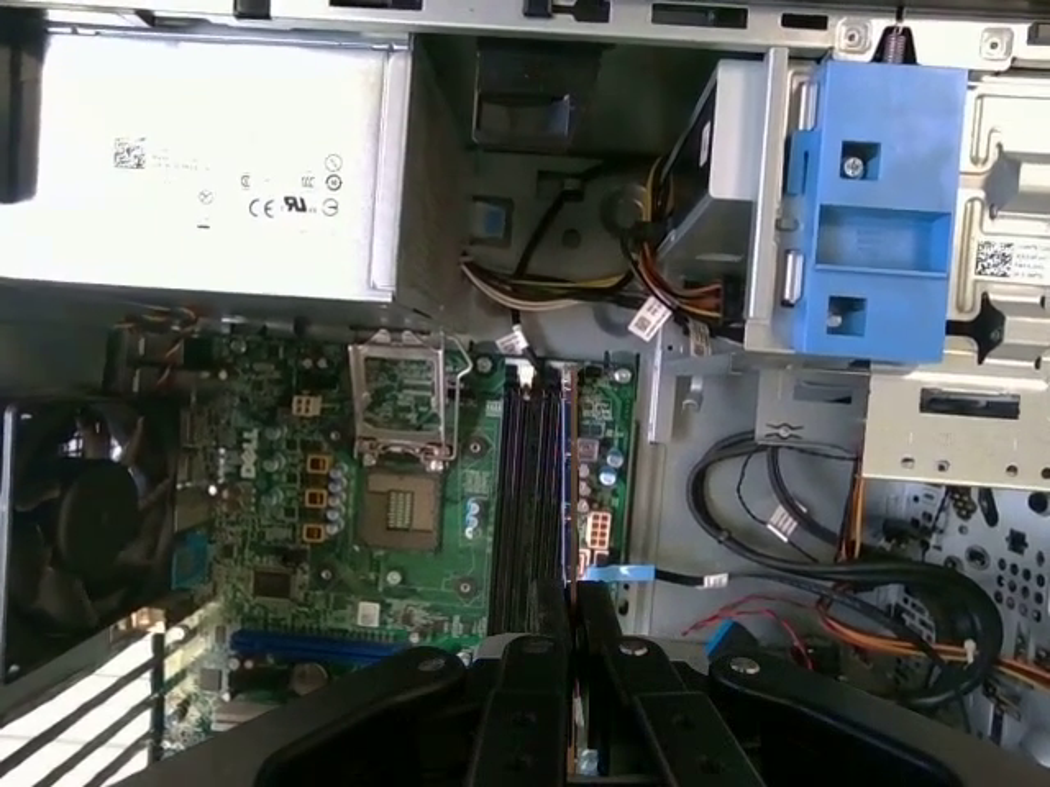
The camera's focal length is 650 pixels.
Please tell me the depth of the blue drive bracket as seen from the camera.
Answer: ~0.177 metres
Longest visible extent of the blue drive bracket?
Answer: ~0.081 metres
